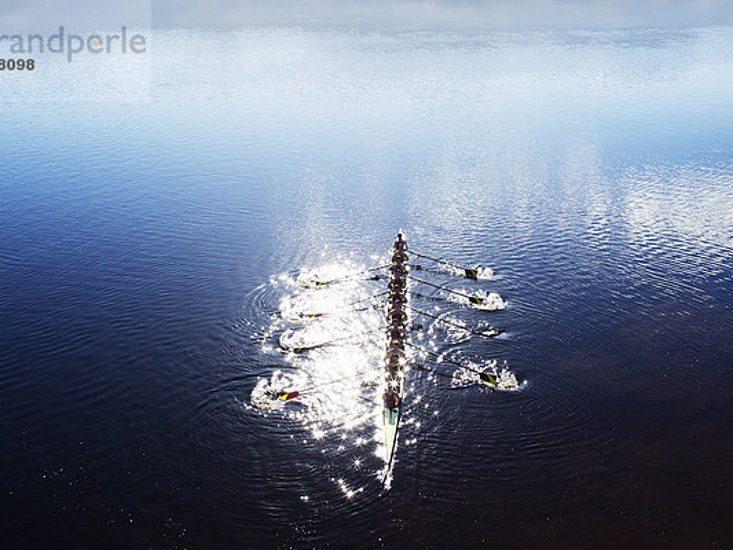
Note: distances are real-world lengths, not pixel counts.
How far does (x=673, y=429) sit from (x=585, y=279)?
16004mm

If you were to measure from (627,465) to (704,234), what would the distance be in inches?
1206

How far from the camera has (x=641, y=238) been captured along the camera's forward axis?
5263 cm

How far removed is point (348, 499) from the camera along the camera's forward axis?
28099mm

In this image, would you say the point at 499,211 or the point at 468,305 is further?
the point at 499,211

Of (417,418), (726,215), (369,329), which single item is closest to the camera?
(417,418)

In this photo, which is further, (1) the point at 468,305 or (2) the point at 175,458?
(1) the point at 468,305

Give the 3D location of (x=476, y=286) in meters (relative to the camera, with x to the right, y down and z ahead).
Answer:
(8.16, 0.87, 44.96)

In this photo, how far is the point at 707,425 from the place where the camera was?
32.8 m

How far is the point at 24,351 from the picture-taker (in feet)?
122

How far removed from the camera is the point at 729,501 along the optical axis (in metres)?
28.4

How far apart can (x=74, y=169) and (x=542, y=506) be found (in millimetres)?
61939

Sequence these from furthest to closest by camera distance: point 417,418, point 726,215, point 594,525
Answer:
point 726,215, point 417,418, point 594,525

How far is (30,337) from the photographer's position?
38450mm

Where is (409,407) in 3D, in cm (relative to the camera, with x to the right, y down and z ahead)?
(234, 729, 3320)

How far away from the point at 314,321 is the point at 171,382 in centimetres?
1009

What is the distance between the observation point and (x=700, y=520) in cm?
2757

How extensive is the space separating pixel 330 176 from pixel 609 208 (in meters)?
29.6

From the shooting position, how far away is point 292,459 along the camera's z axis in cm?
3002

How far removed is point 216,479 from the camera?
2913 cm

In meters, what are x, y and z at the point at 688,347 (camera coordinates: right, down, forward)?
(20.44, 4.59, 38.73)

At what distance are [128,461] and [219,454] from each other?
4507mm

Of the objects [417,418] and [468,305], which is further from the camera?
[468,305]
